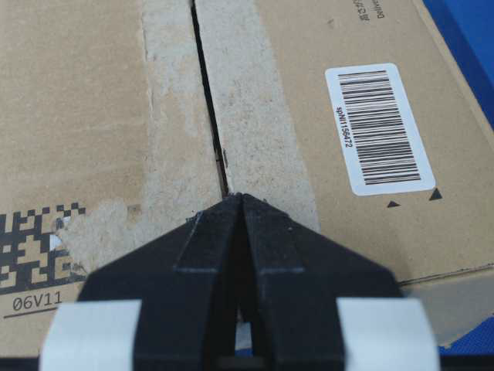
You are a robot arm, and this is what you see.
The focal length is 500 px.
- How much jaw opening does the barcode label require, in centimetres? No need to be exact. Use a full sentence.
- From the image, the width of the barcode label is estimated at 3 centimetres.
